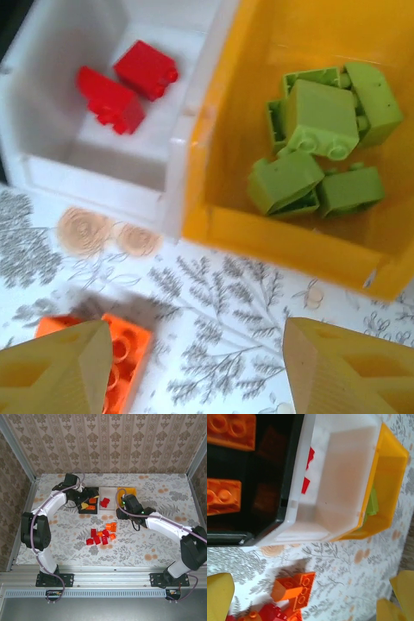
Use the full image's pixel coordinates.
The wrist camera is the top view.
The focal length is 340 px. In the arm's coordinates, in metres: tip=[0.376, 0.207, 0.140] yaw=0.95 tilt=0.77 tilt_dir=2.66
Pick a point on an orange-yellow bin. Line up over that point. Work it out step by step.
Orange-yellow bin: pixel (286, 242)
Going straight down, the gripper lands at: (224, 325)
Offset right in the picture ≈ 0.038 m
Offset up in the picture ≈ 0.042 m
Picture right, in the arm's axes = (cos(yaw), sin(yaw)) = (cos(0.95), sin(0.95)) = (0.582, 0.813)
Picture up, in the arm's axes = (-sin(yaw), cos(yaw)) = (-0.813, 0.582)
Move = offset right * picture right + offset up * picture up = 0.038 * (0.582, 0.813) + 0.042 * (-0.813, 0.582) = (-0.012, 0.055) m
New position = tip + move = (0.376, 0.207) + (-0.012, 0.055) = (0.364, 0.262) m
Length of the move = sqrt((-0.012)^2 + 0.055^2) = 0.056 m
Lined up to begin with (within 0.02 m)? 0.056 >= 0.02, so no
